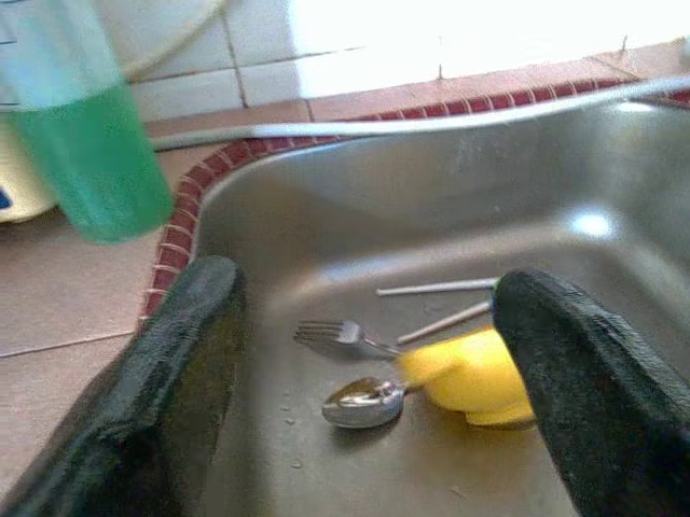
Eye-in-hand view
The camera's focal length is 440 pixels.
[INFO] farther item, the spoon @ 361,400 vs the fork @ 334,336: The fork
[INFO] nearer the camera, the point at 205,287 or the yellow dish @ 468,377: The point at 205,287
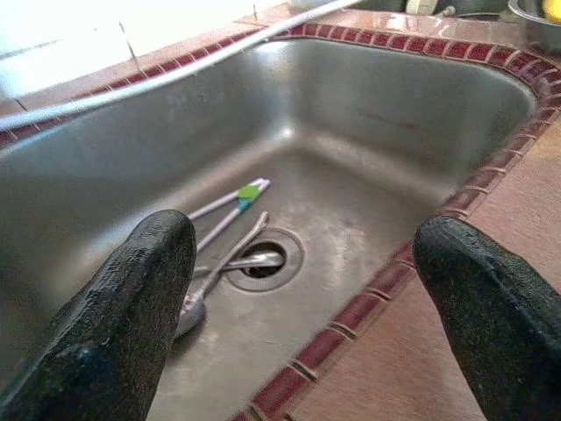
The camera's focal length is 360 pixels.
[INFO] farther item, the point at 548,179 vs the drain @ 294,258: The drain @ 294,258
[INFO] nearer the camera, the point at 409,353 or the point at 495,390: The point at 495,390
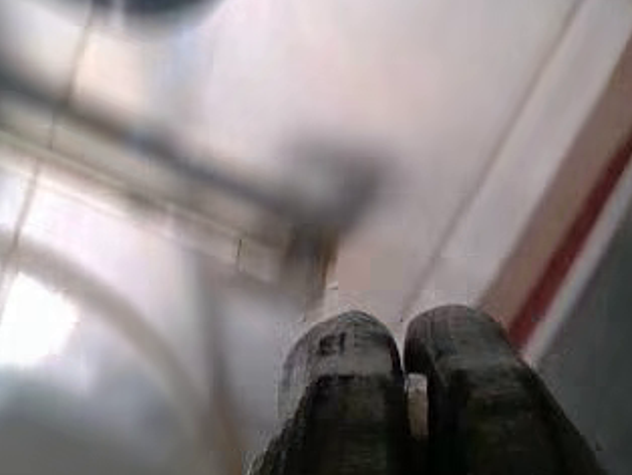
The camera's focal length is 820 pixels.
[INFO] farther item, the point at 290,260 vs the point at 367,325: The point at 290,260
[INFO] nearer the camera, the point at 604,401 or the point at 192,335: The point at 604,401
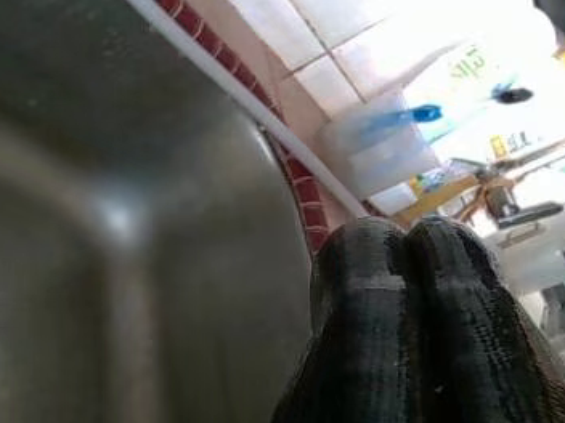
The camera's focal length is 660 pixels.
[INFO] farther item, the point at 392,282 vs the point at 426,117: The point at 426,117
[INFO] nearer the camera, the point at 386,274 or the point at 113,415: The point at 386,274
